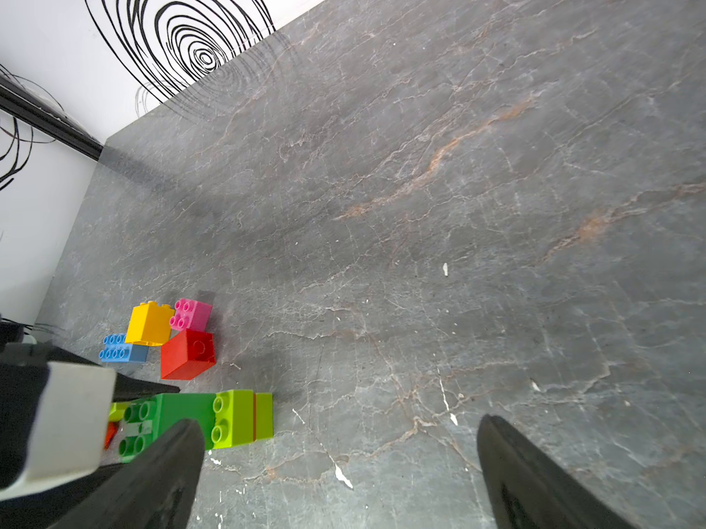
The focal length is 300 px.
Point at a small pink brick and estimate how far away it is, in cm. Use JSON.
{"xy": [193, 311], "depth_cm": 30.8}
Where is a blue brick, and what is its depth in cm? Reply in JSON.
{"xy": [120, 351], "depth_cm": 34.9}
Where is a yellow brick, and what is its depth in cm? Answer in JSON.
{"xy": [149, 329], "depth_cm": 32.8}
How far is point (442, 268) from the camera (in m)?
0.212
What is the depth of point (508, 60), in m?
0.238
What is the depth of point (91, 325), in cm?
45.3
